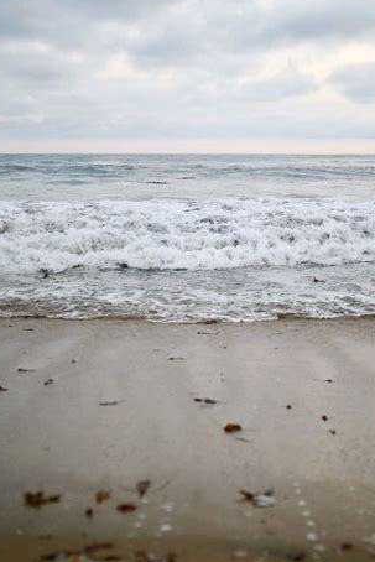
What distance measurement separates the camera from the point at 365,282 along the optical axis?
21.9ft

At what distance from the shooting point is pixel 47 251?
8457 mm

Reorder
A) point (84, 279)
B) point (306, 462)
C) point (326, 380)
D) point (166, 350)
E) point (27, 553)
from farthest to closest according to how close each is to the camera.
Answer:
point (84, 279) → point (166, 350) → point (326, 380) → point (306, 462) → point (27, 553)

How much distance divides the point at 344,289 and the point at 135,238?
472 centimetres

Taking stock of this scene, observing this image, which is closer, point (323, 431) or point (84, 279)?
point (323, 431)

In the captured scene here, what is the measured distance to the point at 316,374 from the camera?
148 inches

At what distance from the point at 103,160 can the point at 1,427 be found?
46126 mm

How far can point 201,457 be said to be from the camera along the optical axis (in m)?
2.75

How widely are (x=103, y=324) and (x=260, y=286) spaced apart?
265cm

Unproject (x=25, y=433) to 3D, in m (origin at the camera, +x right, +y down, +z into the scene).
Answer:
(-1.09, 1.03, 3.07)

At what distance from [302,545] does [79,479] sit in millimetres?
1286

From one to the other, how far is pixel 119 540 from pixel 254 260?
21.1 ft

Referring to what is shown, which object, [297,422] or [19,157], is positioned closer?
[297,422]

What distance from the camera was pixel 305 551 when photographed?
80.1 inches

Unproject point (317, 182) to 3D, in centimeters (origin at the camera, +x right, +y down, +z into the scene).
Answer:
(786, -596, 2470)

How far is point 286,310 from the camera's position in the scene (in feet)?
18.1

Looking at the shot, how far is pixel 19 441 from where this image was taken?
299 centimetres

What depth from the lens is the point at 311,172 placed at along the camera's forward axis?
31284mm

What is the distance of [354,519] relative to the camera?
2.20 m

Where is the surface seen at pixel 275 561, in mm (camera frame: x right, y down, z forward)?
(406, 1265, 1990)

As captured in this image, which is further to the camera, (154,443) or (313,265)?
(313,265)

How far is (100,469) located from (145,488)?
1.07 feet

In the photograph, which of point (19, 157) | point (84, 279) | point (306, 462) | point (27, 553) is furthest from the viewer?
point (19, 157)
